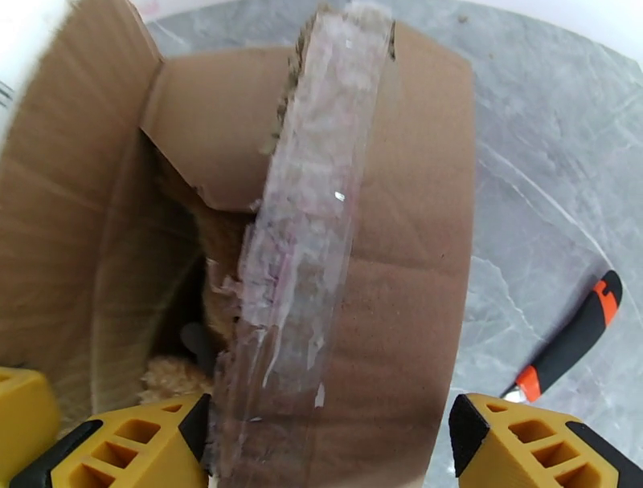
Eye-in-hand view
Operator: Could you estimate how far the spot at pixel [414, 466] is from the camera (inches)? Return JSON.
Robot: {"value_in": 3.5}
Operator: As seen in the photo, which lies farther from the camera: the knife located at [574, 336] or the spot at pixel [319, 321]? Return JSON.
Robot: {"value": "knife located at [574, 336]"}
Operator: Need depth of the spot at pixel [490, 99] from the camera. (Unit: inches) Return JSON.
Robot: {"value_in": 10.9}
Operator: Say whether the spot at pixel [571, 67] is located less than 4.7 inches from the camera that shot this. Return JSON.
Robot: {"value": false}
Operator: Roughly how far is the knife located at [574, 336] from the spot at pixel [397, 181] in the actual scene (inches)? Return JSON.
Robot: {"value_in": 10.0}
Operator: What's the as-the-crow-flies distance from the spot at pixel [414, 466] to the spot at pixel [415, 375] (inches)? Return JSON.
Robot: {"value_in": 1.3}
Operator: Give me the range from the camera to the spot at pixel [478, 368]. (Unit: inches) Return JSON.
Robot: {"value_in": 9.7}
